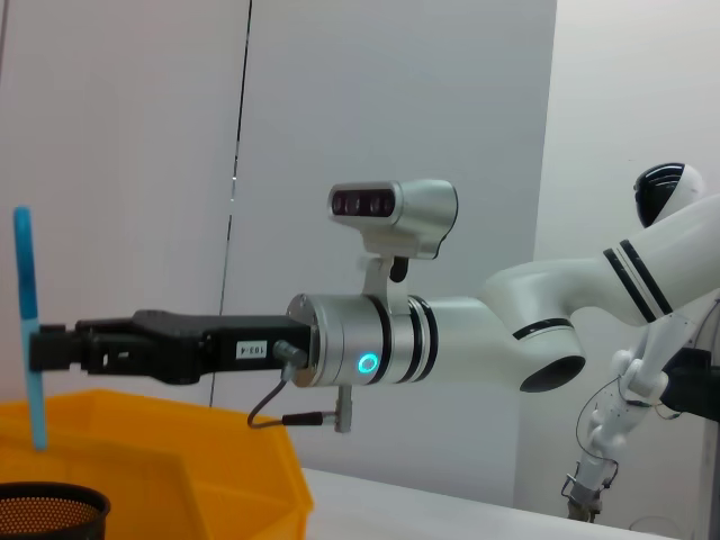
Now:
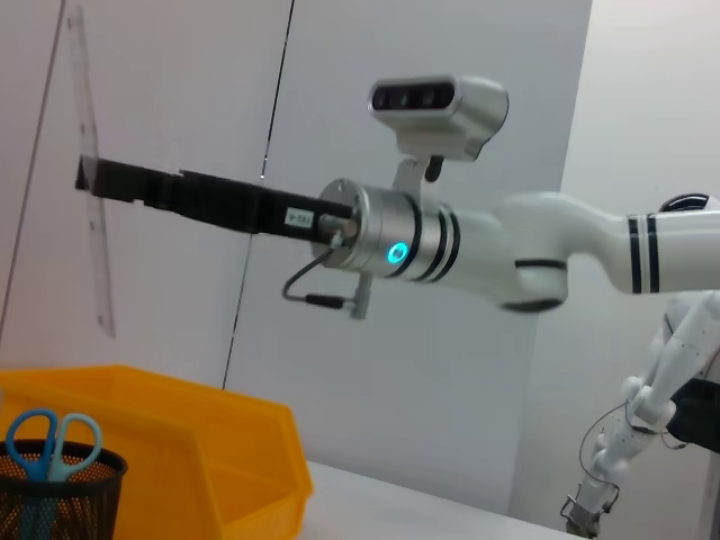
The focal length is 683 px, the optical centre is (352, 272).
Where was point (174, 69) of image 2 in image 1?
[132, 74]
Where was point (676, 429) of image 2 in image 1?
[670, 399]
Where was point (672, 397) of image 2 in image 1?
[663, 368]
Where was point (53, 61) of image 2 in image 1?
[1, 75]
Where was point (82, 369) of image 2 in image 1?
[59, 398]
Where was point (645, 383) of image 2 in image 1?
[635, 356]
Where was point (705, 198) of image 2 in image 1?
[681, 167]
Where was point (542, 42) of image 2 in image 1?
[511, 20]
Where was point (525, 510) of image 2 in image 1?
[526, 492]
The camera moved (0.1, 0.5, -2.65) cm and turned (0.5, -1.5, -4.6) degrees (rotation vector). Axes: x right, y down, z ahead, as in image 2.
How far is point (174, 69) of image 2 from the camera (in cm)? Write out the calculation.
Same point in image 1: (132, 74)
Lens distortion: small
Corrected for the turn = (132, 74) rotated by (-0.5, 1.5, 4.6) degrees = (168, 66)
Parallax in x = 168 - 174 = -6 px, too small to triangulate
Depth: about 73.9 cm
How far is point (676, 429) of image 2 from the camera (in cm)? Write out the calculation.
Same point in image 1: (670, 399)
Lens distortion: small
Corrected for the turn = (670, 399) rotated by (-0.5, 1.5, 4.6) degrees = (681, 433)
Parallax in x = 681 - 676 = 5 px, too small to triangulate
Depth: about 192.5 cm
